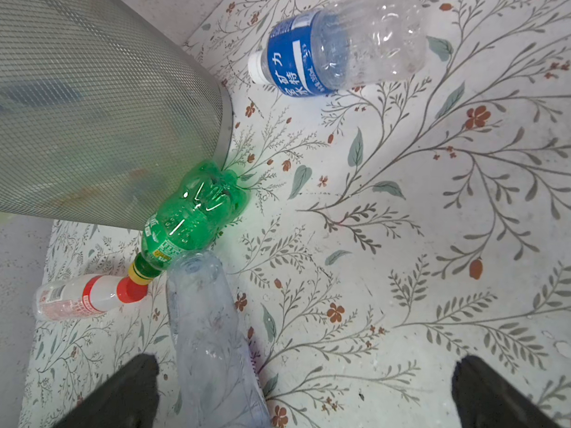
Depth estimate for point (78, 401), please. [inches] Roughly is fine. 19
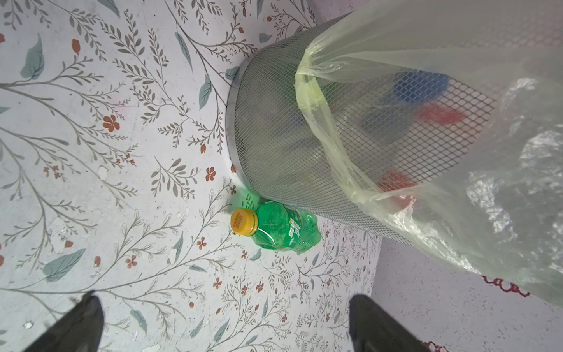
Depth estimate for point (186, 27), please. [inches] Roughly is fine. 10
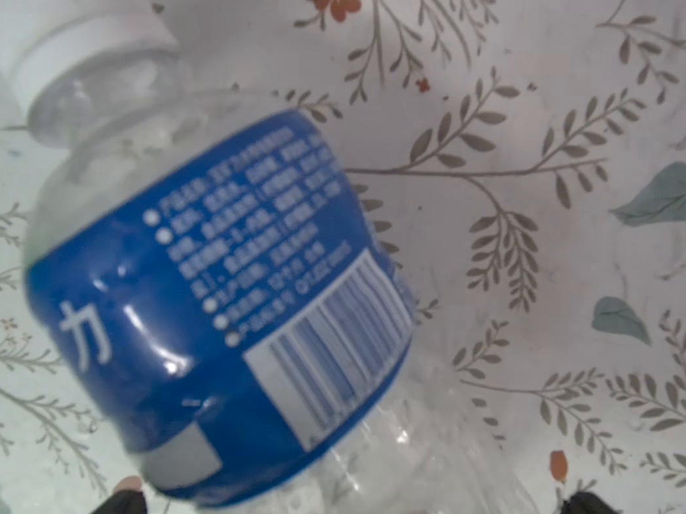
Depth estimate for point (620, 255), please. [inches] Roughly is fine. 5
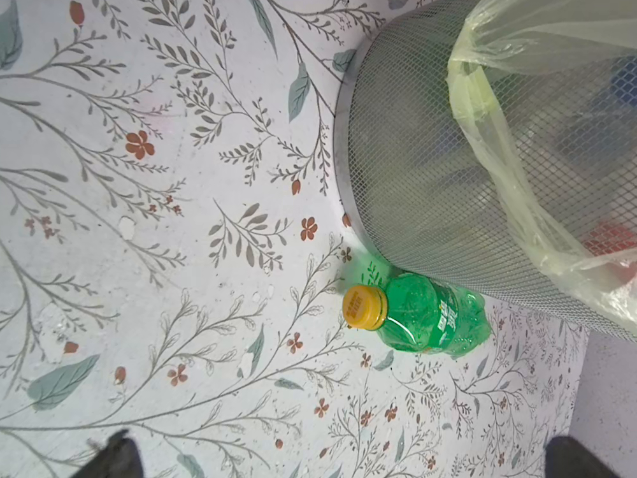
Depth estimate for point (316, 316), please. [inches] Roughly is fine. 13
